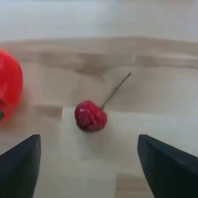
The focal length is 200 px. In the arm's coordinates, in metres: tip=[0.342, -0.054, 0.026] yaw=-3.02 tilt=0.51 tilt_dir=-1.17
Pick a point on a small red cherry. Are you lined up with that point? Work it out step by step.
Small red cherry: pixel (90, 116)
Spot straight below the gripper: (98, 140)
Offset right in the picture ~ -0.004 m
Offset up in the picture ~ 0.017 m
Picture right, in the arm's axes = (cos(yaw), sin(yaw)) = (cos(-3.02), sin(-3.02)) = (-0.993, -0.121)
Picture up, in the arm's axes = (-sin(yaw), cos(yaw)) = (0.121, -0.993)
Move = offset right * picture right + offset up * picture up = -0.004 * (-0.993, -0.121) + 0.017 * (0.121, -0.993) = (0.006, -0.016) m
Goal = tip + move = (0.342, -0.054) + (0.006, -0.016) = (0.348, -0.070) m
Distance to move = sqrt(0.006**2 + (-0.016)**2) = 0.017 m
Lined up (within 0.02 m)? 0.017 < 0.02, so yes
